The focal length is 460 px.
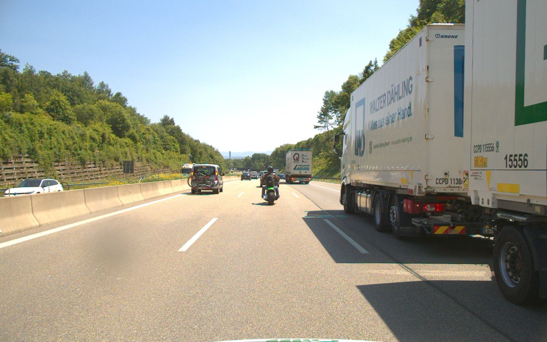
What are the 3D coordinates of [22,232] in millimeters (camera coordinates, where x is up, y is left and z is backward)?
(-1455, 6067, -10911)

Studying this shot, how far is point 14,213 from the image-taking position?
10.9 m

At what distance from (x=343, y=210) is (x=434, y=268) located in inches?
407

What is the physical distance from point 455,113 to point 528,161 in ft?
8.39

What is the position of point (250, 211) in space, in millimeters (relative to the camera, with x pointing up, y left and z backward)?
(-1527, 1016, -17230)

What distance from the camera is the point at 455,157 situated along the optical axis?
7552mm

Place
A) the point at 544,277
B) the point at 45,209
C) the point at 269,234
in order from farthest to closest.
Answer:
the point at 45,209 → the point at 269,234 → the point at 544,277

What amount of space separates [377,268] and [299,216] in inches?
313

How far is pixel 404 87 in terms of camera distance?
955 centimetres

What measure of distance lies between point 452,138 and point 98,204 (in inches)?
502

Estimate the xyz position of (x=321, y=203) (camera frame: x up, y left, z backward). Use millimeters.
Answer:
(-1551, -1984, -20912)

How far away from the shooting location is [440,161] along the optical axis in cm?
763

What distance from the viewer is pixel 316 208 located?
18593mm

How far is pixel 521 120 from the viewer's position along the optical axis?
17.3ft

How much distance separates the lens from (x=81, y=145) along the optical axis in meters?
73.6

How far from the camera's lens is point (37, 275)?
6651 millimetres

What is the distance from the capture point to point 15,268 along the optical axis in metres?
7.05

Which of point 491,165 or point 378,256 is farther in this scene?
point 378,256

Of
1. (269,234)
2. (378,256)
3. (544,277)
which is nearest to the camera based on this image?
(544,277)

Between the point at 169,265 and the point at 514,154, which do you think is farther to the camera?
the point at 169,265

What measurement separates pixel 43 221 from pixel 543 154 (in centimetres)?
1166

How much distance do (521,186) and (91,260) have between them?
6635 mm

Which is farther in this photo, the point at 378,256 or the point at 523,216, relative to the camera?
the point at 378,256
